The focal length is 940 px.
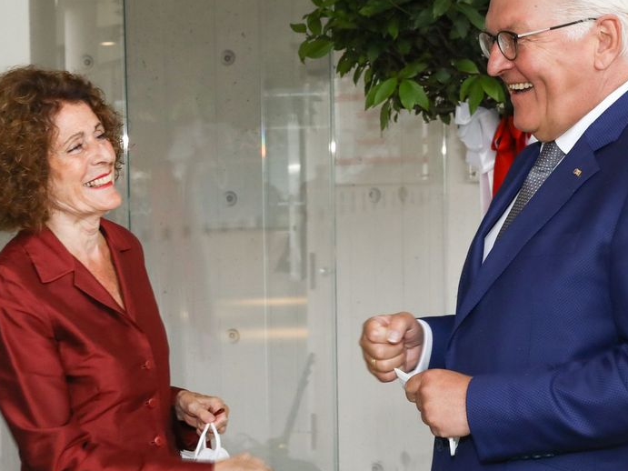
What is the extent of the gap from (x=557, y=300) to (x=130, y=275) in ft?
3.29

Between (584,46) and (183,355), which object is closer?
(584,46)

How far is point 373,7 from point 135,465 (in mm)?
1224

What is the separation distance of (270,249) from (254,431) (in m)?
0.67

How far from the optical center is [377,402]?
144 inches

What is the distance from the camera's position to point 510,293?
152 cm

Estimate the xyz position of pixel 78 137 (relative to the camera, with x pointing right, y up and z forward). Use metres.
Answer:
(-0.50, 0.21, 2.01)

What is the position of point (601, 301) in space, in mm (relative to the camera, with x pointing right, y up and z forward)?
(438, -101, 1443)

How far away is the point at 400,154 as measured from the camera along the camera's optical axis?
363 centimetres

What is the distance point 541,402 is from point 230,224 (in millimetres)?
2189

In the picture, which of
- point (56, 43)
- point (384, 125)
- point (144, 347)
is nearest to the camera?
point (144, 347)

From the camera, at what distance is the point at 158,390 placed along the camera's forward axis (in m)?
2.01

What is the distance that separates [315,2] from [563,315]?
138 cm

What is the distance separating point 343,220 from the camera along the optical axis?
11.9 feet

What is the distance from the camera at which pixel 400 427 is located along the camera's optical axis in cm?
366

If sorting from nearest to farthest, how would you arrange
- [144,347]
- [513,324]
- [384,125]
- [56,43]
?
[513,324]
[144,347]
[384,125]
[56,43]

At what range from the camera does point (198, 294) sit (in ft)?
11.4

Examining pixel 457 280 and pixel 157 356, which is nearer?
pixel 157 356

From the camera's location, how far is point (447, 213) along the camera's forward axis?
3.66 meters

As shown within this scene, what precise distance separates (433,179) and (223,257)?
87cm

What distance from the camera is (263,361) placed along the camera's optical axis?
3507mm

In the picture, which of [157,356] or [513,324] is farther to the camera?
[157,356]

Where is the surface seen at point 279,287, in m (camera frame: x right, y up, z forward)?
(-0.13, -0.20, 3.53)
